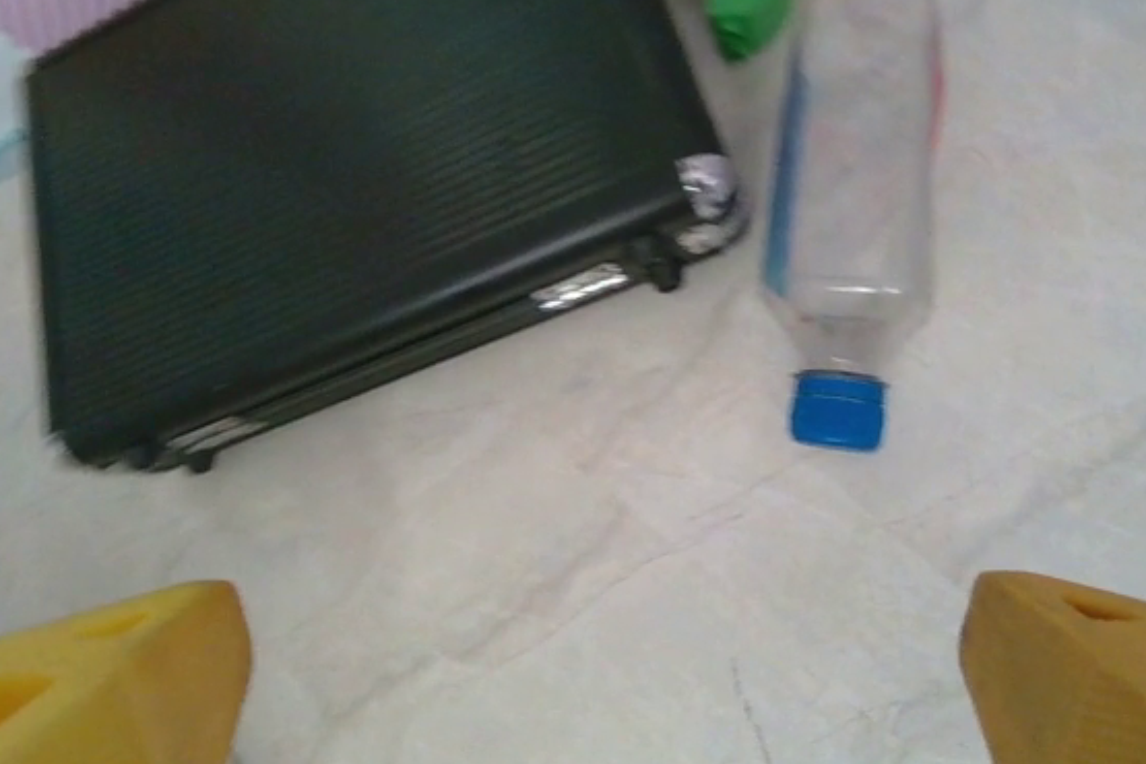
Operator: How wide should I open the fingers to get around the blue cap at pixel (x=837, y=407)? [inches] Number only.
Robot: 1
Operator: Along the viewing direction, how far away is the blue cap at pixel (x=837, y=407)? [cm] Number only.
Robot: 26
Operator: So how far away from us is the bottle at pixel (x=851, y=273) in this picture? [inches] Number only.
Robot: 10
